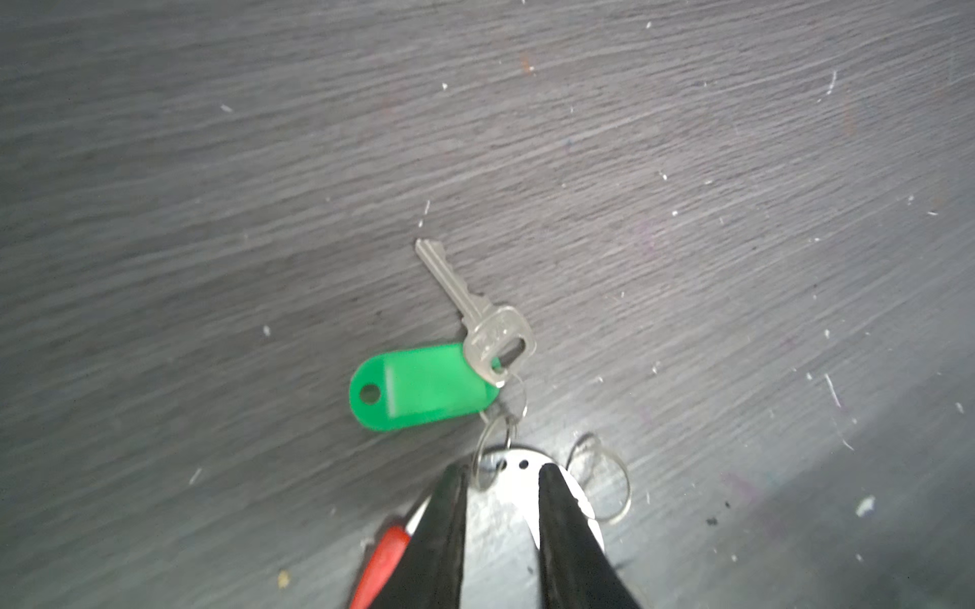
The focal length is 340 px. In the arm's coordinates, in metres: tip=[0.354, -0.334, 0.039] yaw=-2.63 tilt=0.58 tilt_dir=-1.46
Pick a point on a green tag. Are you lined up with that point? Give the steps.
Green tag: pixel (418, 385)
Spot straight below the gripper: (479, 452)
Error right in the picture: about -0.021 m
Error up in the picture: about 0.023 m
Picture right, in the arm's axes = (cos(yaw), sin(yaw)) = (cos(-2.63), sin(-2.63)) = (-0.872, -0.490)
Picture up, in the arm's axes = (-sin(yaw), cos(yaw)) = (0.490, -0.872)
Move = error right * picture right + error up * picture up = -0.021 * (-0.872, -0.490) + 0.023 * (0.490, -0.872) = (0.030, -0.010) m
Target = tip + move = (0.354, -0.334) + (0.030, -0.010) = (0.384, -0.344) m
Distance to move = sqrt(0.030^2 + (-0.010)^2) = 0.032 m
Lined up (within 0.02 m)? 0.032 >= 0.02, so no
